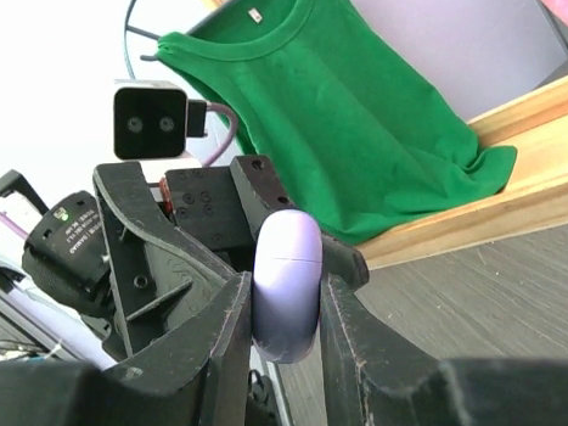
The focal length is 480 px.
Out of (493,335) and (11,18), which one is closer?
(493,335)

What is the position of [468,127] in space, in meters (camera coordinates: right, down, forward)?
(0.269, -0.124, 0.691)

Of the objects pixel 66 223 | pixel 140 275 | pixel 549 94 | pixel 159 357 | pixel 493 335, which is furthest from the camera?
pixel 549 94

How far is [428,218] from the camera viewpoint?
586mm

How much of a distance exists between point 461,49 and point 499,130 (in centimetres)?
19.1

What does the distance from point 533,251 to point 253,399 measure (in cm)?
35.8

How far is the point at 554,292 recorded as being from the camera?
434 millimetres

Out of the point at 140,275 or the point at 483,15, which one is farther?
the point at 483,15

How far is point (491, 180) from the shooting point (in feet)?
2.055

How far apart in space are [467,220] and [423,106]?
22.2 centimetres

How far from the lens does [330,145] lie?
2.125ft

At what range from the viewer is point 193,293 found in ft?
0.595

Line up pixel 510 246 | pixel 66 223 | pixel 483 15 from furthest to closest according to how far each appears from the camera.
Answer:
1. pixel 483 15
2. pixel 510 246
3. pixel 66 223

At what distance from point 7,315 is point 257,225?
28.49 inches

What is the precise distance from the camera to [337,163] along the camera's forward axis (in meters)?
0.651

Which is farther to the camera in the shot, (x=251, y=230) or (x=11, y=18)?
(x=11, y=18)

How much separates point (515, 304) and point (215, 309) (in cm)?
42.7

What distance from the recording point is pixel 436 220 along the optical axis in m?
0.573

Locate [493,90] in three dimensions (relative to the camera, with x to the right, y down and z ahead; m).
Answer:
(0.364, -0.213, 0.827)

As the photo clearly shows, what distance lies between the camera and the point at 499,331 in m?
0.444

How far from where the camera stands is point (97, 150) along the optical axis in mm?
749

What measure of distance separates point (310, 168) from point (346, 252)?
0.439m

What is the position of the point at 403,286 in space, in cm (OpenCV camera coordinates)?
(15.3, 9.4, 60.7)
